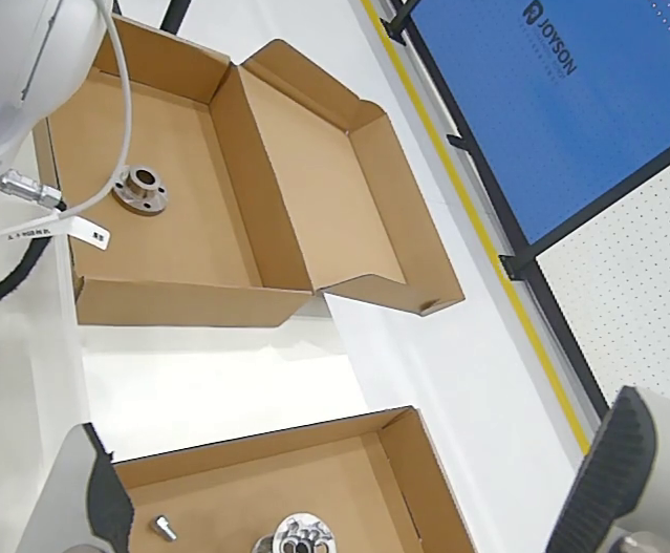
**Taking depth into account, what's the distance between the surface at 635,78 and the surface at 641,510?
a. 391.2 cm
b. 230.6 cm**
b

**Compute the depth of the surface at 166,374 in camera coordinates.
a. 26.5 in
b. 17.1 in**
b

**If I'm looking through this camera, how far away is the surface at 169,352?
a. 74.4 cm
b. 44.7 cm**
b

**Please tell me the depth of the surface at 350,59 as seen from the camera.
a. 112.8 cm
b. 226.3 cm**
b

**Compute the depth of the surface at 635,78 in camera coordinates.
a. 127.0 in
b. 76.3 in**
b

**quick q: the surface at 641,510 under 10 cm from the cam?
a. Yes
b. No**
a

